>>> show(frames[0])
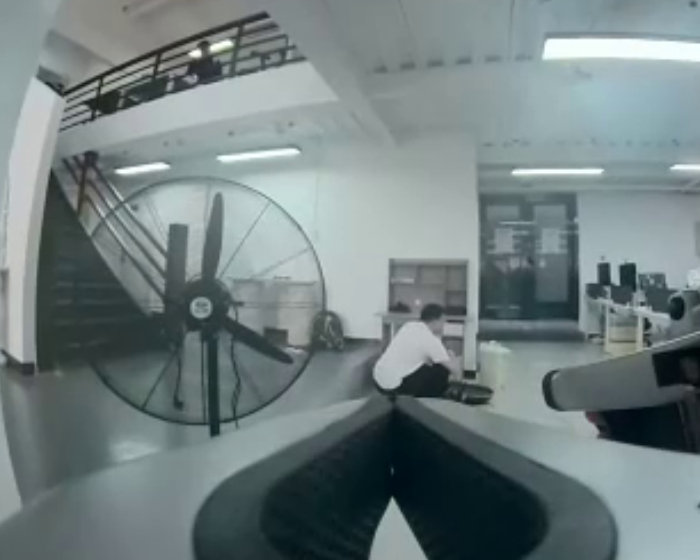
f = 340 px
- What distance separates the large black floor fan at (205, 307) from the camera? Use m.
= 0.98
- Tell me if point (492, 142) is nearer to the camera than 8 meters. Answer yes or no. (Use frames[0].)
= Yes
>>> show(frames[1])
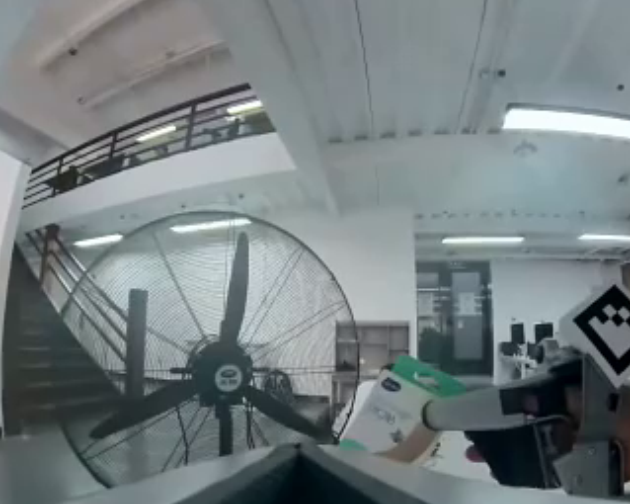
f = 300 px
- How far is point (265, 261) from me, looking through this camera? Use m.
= 0.75
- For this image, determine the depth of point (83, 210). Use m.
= 3.43
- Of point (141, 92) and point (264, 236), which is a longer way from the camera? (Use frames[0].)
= point (141, 92)
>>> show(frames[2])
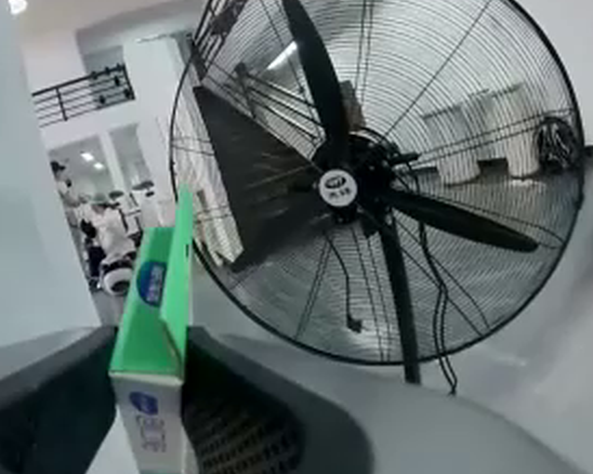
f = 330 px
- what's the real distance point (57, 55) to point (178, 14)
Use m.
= 2.46
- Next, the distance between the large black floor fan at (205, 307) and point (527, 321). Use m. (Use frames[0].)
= 4.15
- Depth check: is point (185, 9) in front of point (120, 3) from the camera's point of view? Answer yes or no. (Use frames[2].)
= No
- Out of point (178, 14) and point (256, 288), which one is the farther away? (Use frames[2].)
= point (178, 14)
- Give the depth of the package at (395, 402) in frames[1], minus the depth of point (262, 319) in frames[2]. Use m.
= -0.54
